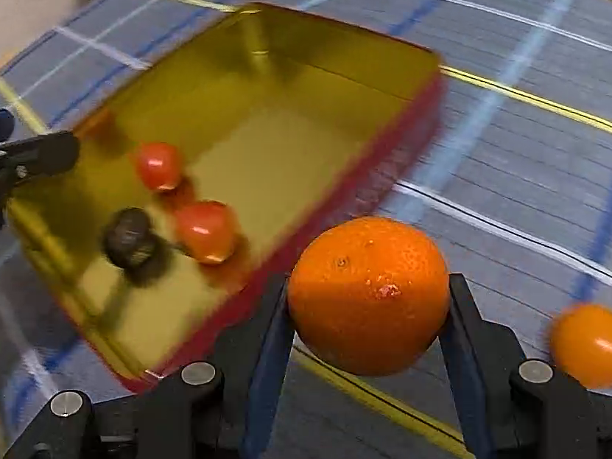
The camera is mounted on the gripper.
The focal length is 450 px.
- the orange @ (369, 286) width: 3.6 centimeters
